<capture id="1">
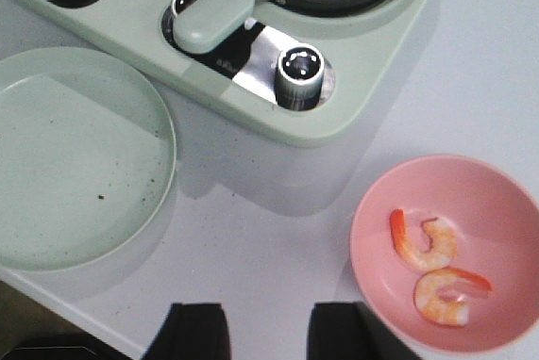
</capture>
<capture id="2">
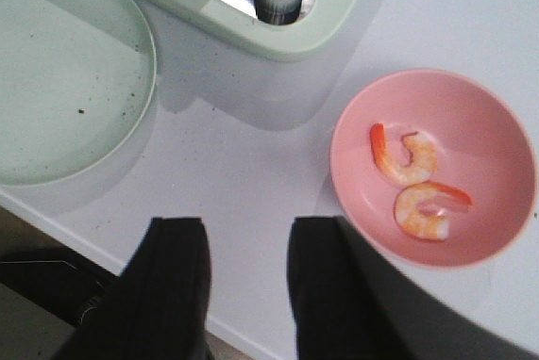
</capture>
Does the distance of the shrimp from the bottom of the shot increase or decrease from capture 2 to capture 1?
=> decrease
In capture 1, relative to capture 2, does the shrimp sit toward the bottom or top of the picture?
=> bottom
